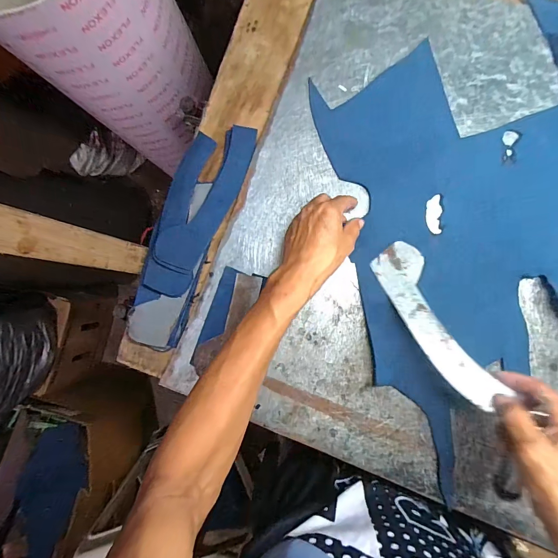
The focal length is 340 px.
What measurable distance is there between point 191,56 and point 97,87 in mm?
234

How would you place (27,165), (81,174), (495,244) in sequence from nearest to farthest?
(495,244)
(27,165)
(81,174)

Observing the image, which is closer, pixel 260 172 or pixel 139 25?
pixel 260 172

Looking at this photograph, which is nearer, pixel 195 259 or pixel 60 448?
pixel 195 259

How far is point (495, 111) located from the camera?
1.448 ft

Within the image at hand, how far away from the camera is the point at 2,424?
1.164 meters

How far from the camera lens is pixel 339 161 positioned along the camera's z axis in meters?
0.455

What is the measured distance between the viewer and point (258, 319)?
1.111 feet

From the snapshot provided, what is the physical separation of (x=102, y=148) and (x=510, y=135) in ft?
4.141

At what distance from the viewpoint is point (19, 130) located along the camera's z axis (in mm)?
945

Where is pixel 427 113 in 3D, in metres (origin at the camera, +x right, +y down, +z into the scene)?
(0.195, -0.217, 0.450)

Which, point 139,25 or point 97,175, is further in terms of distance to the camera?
point 97,175

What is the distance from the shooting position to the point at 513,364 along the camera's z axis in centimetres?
41.0

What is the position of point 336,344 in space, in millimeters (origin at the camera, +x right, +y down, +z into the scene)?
(74, 84, 440)

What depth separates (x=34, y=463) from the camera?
119.3 centimetres

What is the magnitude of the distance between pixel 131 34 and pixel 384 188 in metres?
0.501

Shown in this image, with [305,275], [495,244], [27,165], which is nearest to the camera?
[305,275]

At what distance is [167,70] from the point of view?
69.4 centimetres

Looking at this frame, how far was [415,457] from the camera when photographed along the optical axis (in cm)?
42.0

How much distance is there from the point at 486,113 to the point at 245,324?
40.9 centimetres

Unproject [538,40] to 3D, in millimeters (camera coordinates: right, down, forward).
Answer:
(333, -307, 442)

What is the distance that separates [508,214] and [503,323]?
0.133m

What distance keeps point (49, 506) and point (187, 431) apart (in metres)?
1.323
